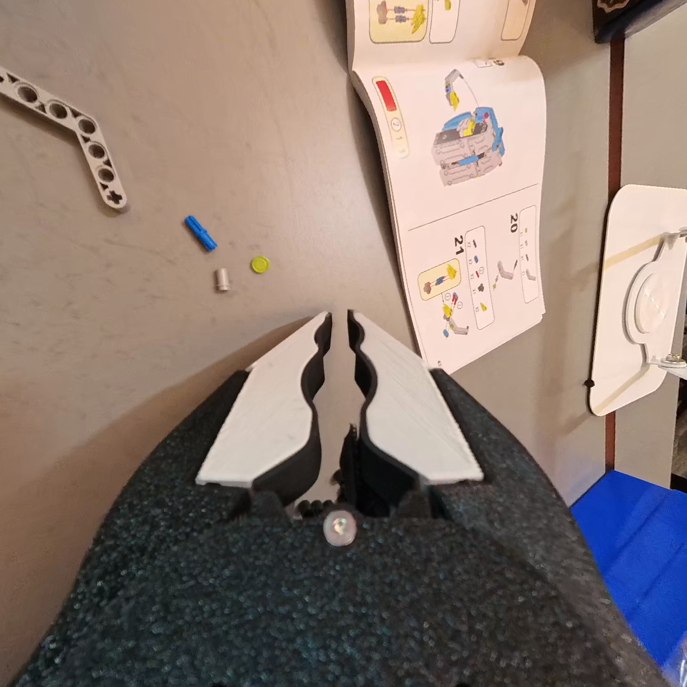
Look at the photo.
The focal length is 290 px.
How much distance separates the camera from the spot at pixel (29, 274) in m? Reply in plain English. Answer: I'd say 0.110m.
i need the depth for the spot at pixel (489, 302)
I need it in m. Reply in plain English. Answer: About 0.213m from the camera.
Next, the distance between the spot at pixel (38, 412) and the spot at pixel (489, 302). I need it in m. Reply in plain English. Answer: Estimated: 0.257m.
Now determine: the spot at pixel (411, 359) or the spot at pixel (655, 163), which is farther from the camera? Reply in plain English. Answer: That would be the spot at pixel (655, 163).
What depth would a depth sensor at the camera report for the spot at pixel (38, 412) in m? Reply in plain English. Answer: Its depth is about 0.117m.
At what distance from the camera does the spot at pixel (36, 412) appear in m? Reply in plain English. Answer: About 0.117m from the camera.
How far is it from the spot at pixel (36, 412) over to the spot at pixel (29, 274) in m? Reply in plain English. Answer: It's about 0.055m.
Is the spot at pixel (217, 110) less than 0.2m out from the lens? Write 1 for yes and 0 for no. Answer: 1
